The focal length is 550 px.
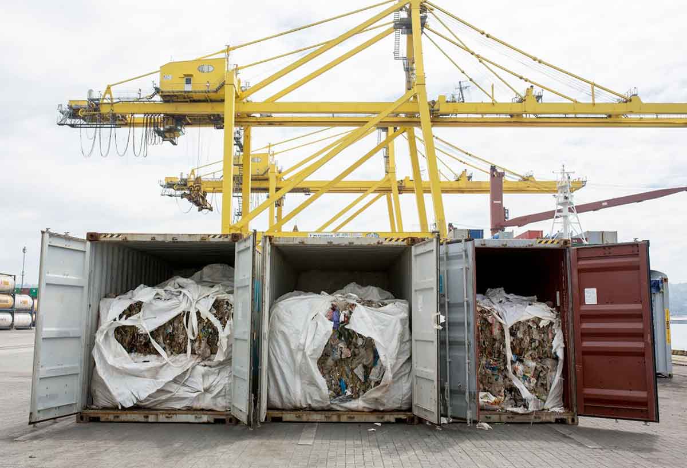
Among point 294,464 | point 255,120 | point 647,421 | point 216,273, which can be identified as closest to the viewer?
point 294,464

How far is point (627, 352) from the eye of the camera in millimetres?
7555

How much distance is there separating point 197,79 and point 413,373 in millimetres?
14527

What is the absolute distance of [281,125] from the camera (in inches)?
782

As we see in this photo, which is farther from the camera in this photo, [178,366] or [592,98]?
[592,98]

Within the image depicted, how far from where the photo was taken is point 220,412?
300 inches

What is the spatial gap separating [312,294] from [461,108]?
13.1 m

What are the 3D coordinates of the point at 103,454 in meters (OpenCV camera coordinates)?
(-2.70, 2.49, 6.20)

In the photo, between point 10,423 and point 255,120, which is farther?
point 255,120

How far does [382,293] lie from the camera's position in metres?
9.91

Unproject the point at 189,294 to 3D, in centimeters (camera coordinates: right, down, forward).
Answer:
(-233, 91, 830)

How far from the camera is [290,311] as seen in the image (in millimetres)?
8211

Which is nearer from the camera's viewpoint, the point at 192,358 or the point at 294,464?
the point at 294,464

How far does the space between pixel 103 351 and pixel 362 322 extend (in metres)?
3.71

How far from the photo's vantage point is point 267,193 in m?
32.1

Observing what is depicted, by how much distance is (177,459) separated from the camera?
6.01m

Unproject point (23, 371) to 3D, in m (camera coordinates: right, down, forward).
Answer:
(-7.90, 3.40, 13.58)

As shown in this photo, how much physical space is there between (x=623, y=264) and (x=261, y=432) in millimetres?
5448

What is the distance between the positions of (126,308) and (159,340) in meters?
0.70

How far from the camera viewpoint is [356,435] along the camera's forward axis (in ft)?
23.4

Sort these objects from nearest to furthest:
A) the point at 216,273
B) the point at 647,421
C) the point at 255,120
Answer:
the point at 647,421 → the point at 216,273 → the point at 255,120

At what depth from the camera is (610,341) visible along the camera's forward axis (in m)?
7.68

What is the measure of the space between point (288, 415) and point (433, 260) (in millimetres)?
2963
